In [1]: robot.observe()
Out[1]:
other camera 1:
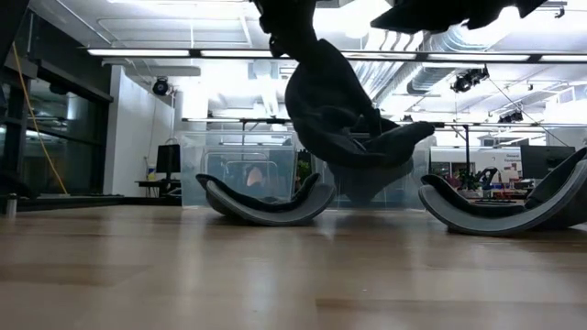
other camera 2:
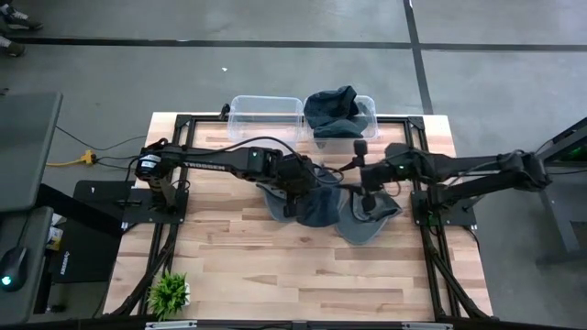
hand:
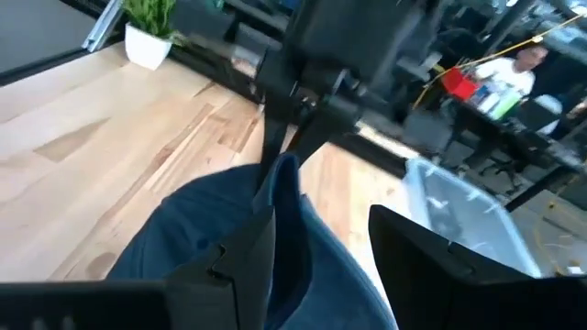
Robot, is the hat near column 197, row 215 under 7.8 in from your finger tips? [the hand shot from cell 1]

Yes.

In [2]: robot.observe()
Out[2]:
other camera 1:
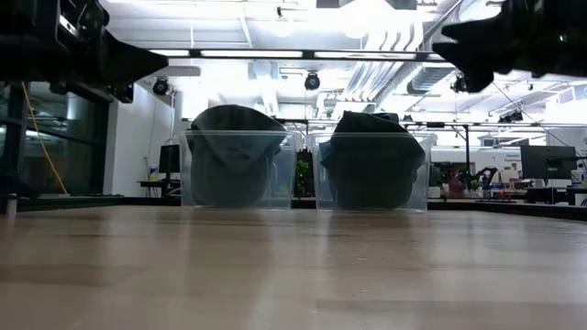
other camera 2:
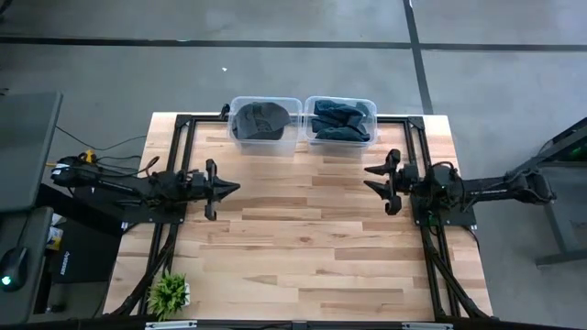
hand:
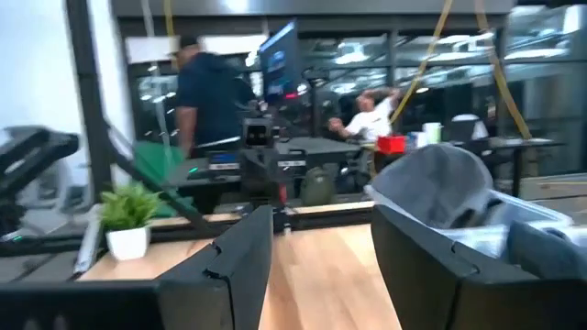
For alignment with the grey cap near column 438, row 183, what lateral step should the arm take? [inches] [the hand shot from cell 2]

right: 8.4

